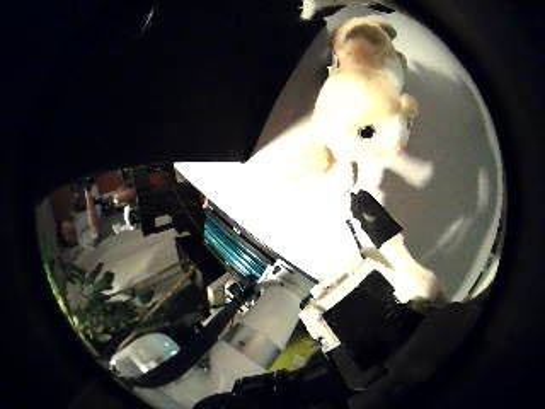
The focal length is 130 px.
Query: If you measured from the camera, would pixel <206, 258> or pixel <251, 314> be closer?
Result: pixel <251, 314>
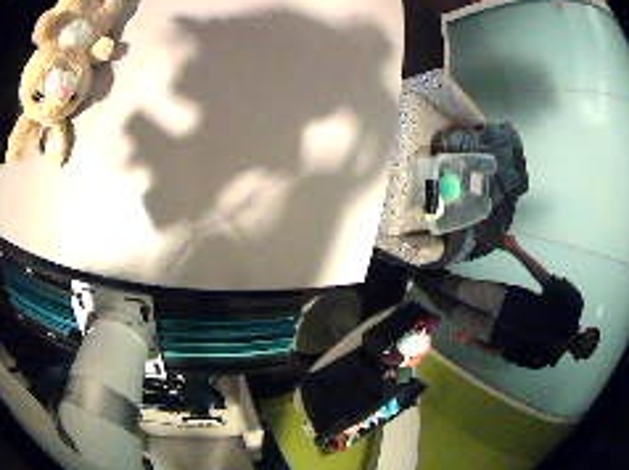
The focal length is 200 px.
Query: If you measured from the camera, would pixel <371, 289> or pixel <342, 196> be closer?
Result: pixel <342, 196>
